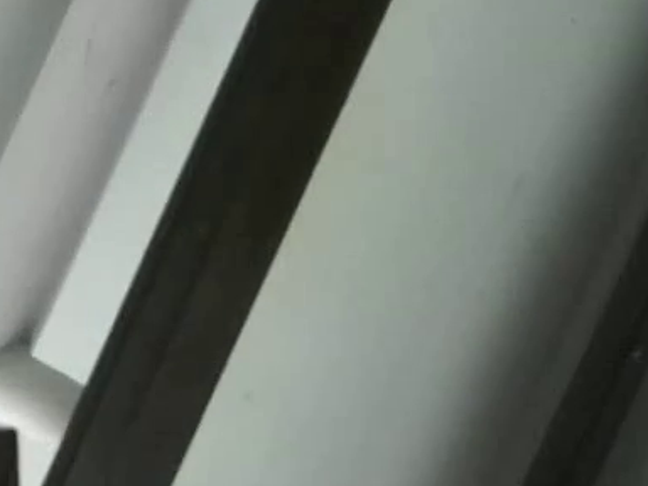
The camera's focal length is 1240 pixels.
1. In this picture, how far from the camera is point x=633, y=431? Roughly is fine. Spell it out.
thirty-three centimetres
2. Find the depth of point x=27, y=368. Roughly is fine. Spell it out.
twenty-one centimetres
3. Distance of point x=343, y=409 from the lens? Roughly is fine. Spell it out.
thirty-one centimetres
4. In this picture, how far from the camera is point x=71, y=432? Roughly is fine. Spell it out.
nineteen centimetres
5. Determine whether point x=257, y=154 or point x=336, y=296 is closer to the camera.
point x=257, y=154
6. does point x=205, y=348 sit further than 26 centimetres away from the lens
Write 1 for yes and 0 for no.
0
7. How far is point x=71, y=432 located from point x=336, y=296? Roughly is fine. Spell it out.
twelve centimetres
